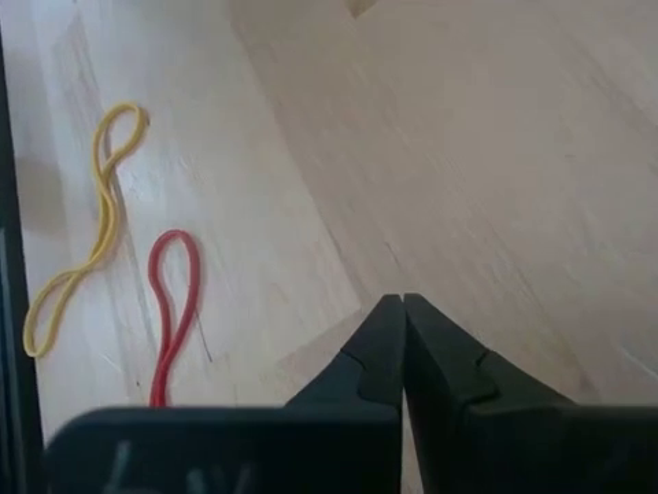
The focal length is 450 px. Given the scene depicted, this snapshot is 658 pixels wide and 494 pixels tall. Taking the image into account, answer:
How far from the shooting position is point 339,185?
0.511 feet

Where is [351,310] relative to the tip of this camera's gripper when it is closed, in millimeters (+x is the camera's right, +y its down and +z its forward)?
(-10, 2, 35)

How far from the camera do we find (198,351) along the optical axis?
0.18 meters

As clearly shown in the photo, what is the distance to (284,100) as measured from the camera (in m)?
0.18

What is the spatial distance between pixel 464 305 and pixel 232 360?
8.9cm

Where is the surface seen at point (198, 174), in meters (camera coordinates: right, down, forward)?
(-0.057, -0.031, 0.199)

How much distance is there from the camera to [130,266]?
21.2 centimetres

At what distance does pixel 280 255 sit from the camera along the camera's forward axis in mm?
164

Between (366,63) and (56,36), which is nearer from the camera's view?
(366,63)

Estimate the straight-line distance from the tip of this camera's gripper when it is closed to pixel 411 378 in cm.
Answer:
2.2

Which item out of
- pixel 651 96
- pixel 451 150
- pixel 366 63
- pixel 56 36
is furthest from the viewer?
pixel 56 36

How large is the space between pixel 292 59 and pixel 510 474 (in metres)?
0.17

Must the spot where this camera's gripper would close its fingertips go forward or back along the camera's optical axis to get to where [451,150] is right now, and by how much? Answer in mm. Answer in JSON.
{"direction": "forward", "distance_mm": 27}

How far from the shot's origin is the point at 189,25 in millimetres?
225

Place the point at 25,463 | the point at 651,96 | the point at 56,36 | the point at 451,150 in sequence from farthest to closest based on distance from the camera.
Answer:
the point at 56,36, the point at 25,463, the point at 451,150, the point at 651,96

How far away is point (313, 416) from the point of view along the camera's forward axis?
3.5cm

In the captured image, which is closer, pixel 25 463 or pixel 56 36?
pixel 25 463

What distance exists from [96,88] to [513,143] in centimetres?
24.0

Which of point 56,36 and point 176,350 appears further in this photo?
point 56,36

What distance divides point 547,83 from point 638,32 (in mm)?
24

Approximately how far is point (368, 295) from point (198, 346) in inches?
3.04

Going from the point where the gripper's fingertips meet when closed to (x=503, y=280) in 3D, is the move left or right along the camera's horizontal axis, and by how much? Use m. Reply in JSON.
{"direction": "right", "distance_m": 0.030}

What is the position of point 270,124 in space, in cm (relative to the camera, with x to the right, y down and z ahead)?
(-2.3, -4.9, 18.0)

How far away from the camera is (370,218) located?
14.6cm

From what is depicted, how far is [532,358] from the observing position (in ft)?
0.36

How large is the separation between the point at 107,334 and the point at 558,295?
0.631ft

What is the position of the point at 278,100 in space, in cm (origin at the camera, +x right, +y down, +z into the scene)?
(-2.0, -5.8, 18.0)
